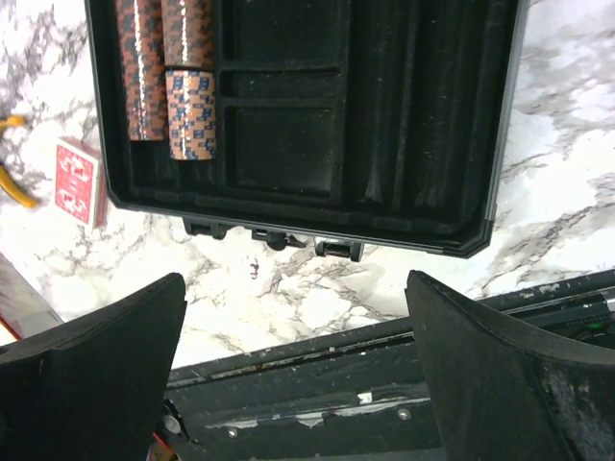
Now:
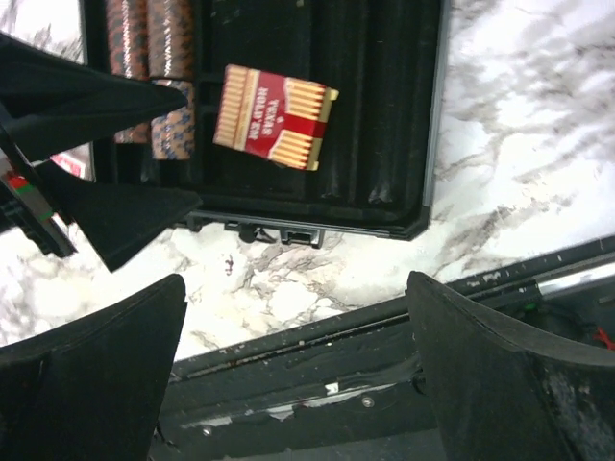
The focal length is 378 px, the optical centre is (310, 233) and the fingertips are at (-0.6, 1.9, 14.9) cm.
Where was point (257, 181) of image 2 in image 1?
[286, 183]
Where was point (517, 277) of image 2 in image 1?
[579, 289]
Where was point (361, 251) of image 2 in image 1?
[402, 258]
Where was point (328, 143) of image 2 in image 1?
[368, 141]
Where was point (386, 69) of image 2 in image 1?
[440, 55]
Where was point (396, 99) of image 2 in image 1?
[450, 90]
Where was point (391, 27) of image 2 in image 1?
[448, 4]
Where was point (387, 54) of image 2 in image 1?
[441, 36]
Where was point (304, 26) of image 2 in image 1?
[341, 4]
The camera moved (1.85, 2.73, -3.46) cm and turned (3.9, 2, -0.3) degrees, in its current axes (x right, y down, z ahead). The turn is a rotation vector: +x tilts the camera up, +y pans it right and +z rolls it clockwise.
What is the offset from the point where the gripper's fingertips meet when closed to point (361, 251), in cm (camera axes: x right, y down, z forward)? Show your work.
Match in image 1: (402, 258)
Lens distortion: small
Without the rotation = (402, 258) rotated by (-3.9, -2, 0.3) degrees = (389, 284)
Parallax in y = 284 - 251 = 33 px
Pixels from centre = 284 - 233 = 51 px
Depth = (focal length · move down - pixels from centre · move ahead) / parallax = (378 · 2.73 - 51 · (-3.46)) / 33 = (1031.94 - (-176.46)) / 33 = 1208.4 / 33 = 36.6 cm
Right of the camera = (x - centre x) · depth / focal length = (361 - 310) · 36.6 / 378 = 4.9 cm
Down from the camera = (y - centre y) · depth / focal length = (251 - 233) · 36.6 / 378 = 1.7 cm
From the fingertips = (right, down, depth) - fingertips = (4.9, 1.7, 36.6) - (-0.6, 1.9, 14.9) = (5.5, -0.2, 21.7) cm
Between the fingers? no
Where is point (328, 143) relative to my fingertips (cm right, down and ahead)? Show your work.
Match in image 1: (368, 141)
Lens distortion: small
Without the rotation = (368, 141) rotated by (-3.9, -2, 0.3) degrees = (354, 168)
Parallax in x = 354 - 328 = 26 px
Pixels from centre = 354 - 310 = 44 px
Depth = (focal length · move right - pixels from centre · move ahead) / parallax = (378 · 1.85 - 44 · (-3.46)) / 26 = (699.3 - (-152.24)) / 26 = 851.54 / 26 = 32.8 cm
Right of the camera = (x - centre x) · depth / focal length = (328 - 310) · 32.8 / 378 = 1.6 cm
Down from the camera = (y - centre y) · depth / focal length = (143 - 233) · 32.8 / 378 = -7.8 cm
From the fingertips = (right, down, depth) - fingertips = (1.6, -7.8, 32.8) - (-0.6, 1.9, 14.9) = (2.2, -9.7, 17.9) cm
Between the fingers? no
